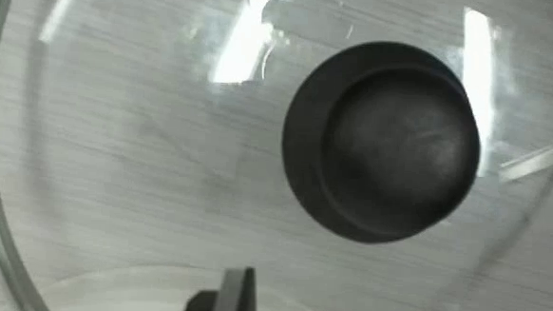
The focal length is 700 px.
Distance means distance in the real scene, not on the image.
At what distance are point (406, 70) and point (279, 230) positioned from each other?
12.4 centimetres

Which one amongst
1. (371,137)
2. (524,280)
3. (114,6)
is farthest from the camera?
(524,280)

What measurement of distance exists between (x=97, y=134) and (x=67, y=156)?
0.015m

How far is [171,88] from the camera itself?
26.6 centimetres

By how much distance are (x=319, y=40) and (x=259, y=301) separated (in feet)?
0.373

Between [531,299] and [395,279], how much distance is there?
0.064 m

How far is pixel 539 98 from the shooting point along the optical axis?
268mm

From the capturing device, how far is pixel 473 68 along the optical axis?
0.263 metres

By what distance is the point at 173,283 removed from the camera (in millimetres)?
285

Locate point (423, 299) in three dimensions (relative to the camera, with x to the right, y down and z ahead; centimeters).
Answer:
(6.6, 6.4, 30.5)

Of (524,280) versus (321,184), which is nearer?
(321,184)

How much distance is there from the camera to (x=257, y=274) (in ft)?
0.979

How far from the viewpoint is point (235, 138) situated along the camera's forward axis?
0.274 m

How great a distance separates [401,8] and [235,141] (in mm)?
80

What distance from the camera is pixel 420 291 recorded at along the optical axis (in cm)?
30.3

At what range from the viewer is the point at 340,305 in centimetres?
30.5

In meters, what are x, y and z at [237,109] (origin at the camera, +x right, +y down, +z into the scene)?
(-0.015, -0.017, 0.269)

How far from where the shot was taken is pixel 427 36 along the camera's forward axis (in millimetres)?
259

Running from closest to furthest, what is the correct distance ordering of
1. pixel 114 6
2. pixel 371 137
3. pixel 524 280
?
pixel 371 137 → pixel 114 6 → pixel 524 280

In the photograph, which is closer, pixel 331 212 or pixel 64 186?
pixel 331 212

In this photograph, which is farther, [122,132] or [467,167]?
[122,132]

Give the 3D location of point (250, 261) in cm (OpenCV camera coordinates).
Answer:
(-1.1, 4.5, 29.6)

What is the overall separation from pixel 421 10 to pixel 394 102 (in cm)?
8.8
